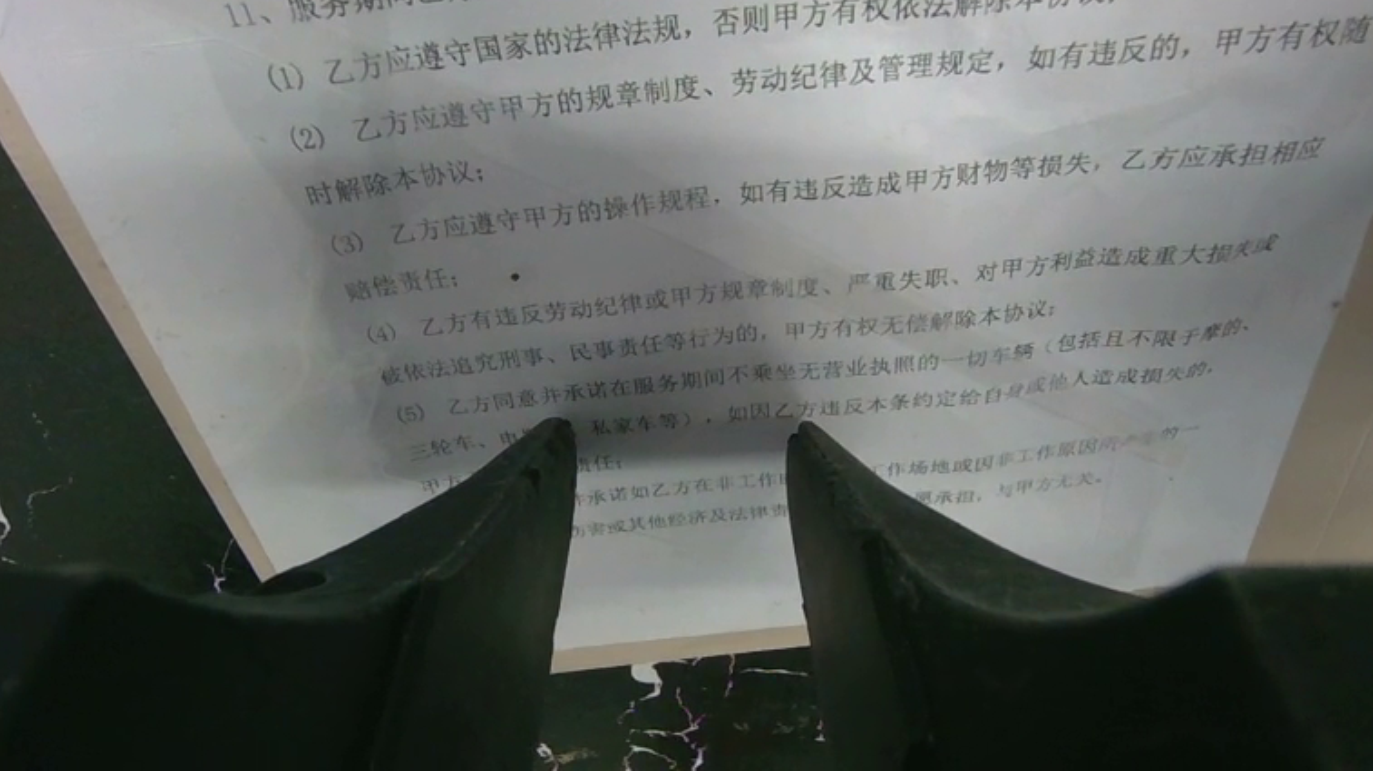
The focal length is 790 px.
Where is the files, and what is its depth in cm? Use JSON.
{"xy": [753, 173], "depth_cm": 12.3}
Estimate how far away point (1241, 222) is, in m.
0.133
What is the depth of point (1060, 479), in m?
0.163
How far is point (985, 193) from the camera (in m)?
0.126
